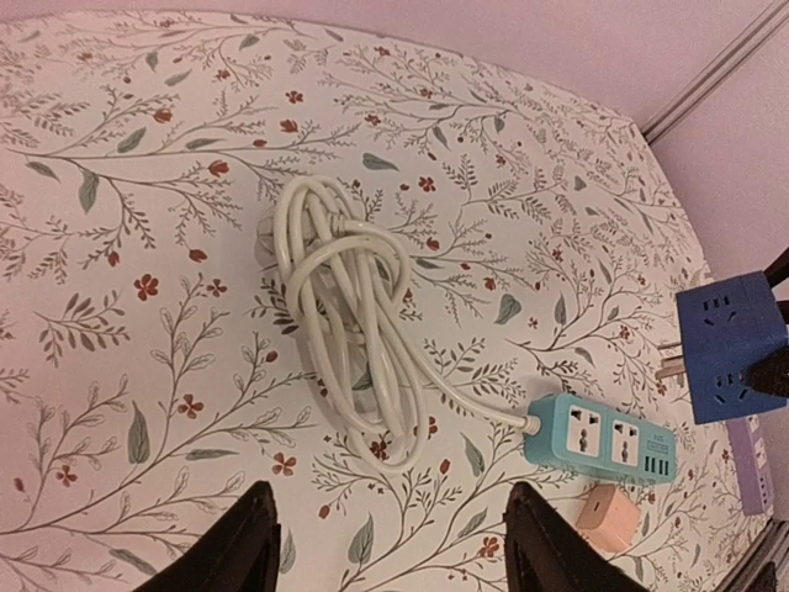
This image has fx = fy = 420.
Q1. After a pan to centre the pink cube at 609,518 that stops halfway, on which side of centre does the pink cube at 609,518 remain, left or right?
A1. right

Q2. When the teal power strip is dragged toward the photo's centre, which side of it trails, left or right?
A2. right

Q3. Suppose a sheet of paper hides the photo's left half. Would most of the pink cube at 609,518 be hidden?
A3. no

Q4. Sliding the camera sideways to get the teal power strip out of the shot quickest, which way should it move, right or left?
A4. left

